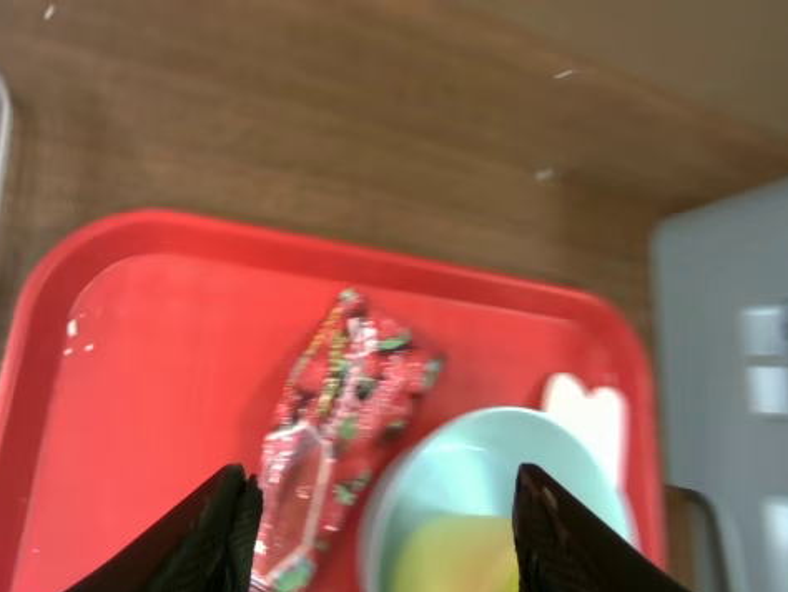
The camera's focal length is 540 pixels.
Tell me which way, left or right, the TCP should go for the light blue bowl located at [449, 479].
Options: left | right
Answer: right
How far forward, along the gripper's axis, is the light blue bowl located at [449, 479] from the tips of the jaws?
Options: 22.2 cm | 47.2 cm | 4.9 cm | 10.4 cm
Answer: 10.4 cm
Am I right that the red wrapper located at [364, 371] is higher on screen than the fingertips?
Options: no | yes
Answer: yes
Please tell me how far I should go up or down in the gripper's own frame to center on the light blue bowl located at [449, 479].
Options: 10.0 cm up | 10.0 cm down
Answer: 10.0 cm down
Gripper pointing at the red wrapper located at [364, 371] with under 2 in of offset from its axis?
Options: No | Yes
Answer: No
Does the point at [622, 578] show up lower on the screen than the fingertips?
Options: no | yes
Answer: yes
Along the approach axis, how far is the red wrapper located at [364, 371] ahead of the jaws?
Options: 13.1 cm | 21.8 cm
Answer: 13.1 cm
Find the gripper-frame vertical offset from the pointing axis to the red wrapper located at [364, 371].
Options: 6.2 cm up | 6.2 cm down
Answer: 6.2 cm down
